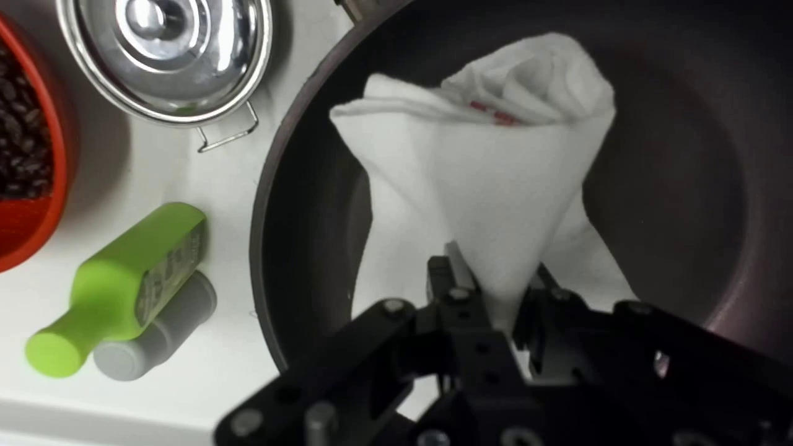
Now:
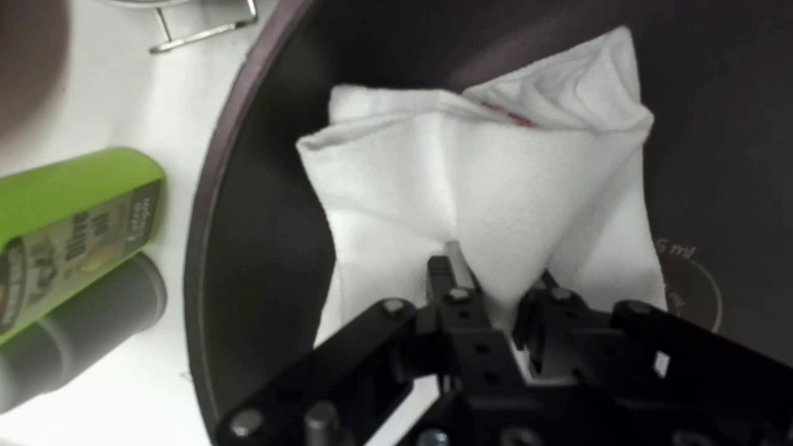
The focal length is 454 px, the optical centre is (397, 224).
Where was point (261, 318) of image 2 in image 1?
[285, 298]
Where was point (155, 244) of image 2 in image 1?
[204, 263]
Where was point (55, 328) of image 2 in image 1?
[160, 323]
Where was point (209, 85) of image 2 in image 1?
[227, 156]
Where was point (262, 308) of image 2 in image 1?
[285, 292]
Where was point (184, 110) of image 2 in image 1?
[213, 173]
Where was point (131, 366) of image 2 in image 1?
[198, 348]
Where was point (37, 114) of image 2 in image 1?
[114, 188]
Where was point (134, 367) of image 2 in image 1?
[201, 348]
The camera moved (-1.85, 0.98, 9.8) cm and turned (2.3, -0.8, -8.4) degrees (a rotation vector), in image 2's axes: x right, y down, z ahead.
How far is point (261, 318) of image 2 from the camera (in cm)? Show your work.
In image 1: (285, 298)
Lens distortion: small
Corrected for the turn = (285, 298) rotated by (-2.3, 0.8, 8.4) degrees = (280, 300)
Parallax in x = 280 - 261 = 19 px
Pixels from centre = 280 - 397 = -117 px
Depth = (focal length · move right - pixels from centre · move ahead) / parallax = (454 · (-1.85) - (-117) · 9.8) / 19 = (-839.9 - (-1146.6)) / 19 = 306.7 / 19 = 16.1 cm
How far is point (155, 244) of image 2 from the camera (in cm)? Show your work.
In image 1: (204, 263)
Lens distortion: small
Corrected for the turn = (204, 263) rotated by (-2.3, 0.8, 8.4) degrees = (206, 253)
Parallax in x = 206 - 155 = 51 px
Pixels from centre = 206 - 397 = -191 px
Depth = (focal length · move right - pixels from centre · move ahead) / parallax = (454 · (-1.85) - (-191) · 9.8) / 51 = (-839.9 - (-1871.8)) / 51 = 1031.9 / 51 = 20.2 cm
